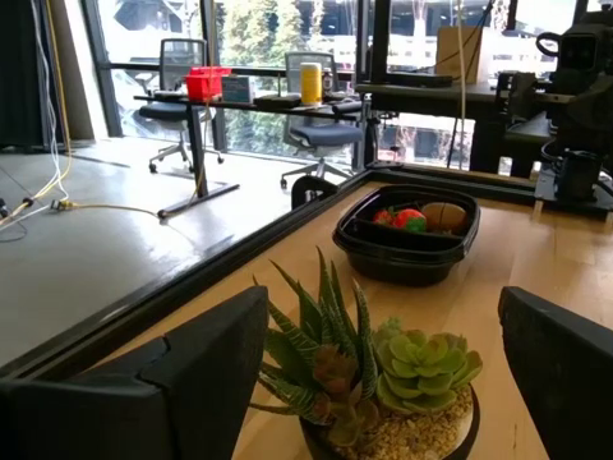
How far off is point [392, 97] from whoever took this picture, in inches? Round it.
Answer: 44 in
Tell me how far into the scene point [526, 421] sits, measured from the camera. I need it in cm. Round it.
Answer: 28 cm
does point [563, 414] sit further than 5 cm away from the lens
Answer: yep
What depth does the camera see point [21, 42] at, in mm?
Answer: 3750 mm
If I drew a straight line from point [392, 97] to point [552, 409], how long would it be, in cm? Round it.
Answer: 112 cm
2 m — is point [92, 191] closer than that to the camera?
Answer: nope
